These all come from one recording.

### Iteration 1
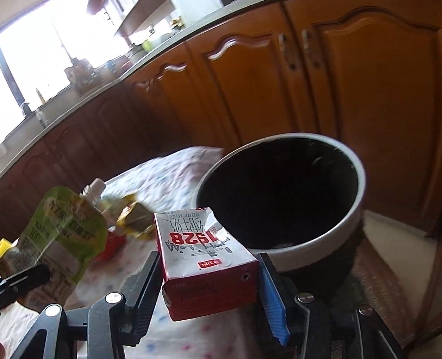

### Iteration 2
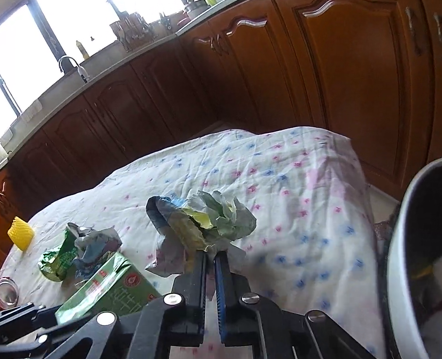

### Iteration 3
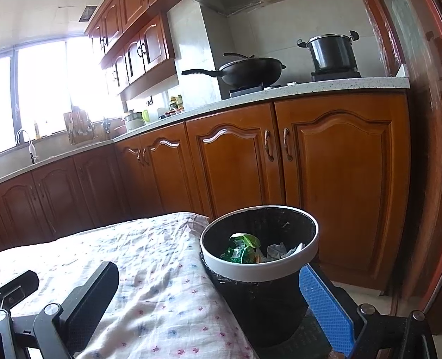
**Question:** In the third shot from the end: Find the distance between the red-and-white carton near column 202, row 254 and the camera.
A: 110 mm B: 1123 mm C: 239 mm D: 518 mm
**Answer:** A

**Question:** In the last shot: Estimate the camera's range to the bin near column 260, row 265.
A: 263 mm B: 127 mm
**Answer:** A

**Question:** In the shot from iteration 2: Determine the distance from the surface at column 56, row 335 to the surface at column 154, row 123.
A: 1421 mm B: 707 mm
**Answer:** A

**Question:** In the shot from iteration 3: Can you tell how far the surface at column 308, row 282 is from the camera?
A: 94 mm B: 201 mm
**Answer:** A

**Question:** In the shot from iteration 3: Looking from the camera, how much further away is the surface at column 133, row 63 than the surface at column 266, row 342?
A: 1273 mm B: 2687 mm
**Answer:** A

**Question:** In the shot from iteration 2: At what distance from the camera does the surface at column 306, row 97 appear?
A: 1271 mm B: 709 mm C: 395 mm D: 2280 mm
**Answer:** B

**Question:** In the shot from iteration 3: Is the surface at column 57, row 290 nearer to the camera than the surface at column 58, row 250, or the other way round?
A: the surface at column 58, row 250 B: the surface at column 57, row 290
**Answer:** B

